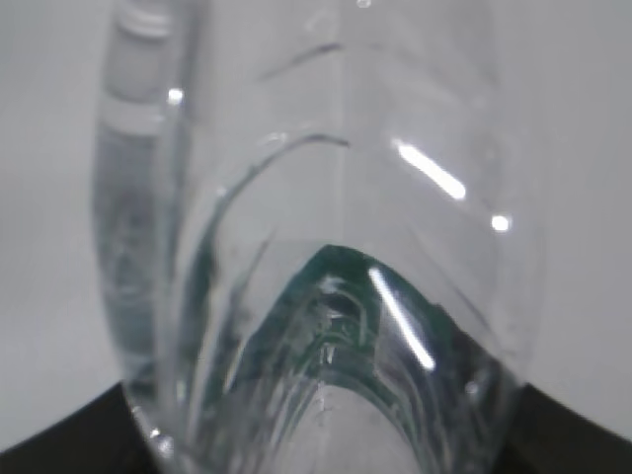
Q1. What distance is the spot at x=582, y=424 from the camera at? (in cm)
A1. 7.0 cm

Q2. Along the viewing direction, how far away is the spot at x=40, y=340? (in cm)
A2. 26.3 cm

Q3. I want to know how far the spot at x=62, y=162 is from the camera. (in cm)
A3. 25.0 cm

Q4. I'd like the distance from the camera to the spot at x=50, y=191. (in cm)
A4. 24.7 cm

